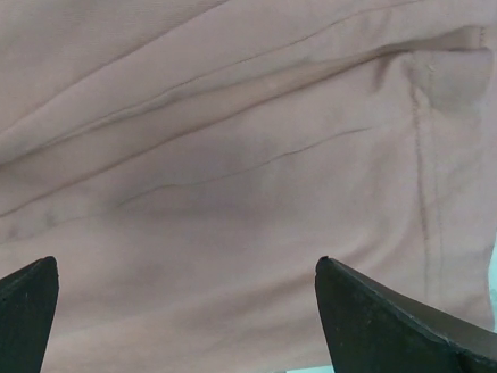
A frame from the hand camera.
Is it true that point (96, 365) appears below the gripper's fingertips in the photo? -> Yes.
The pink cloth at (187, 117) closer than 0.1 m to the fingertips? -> Yes.
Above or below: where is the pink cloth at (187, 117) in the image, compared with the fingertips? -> Above.
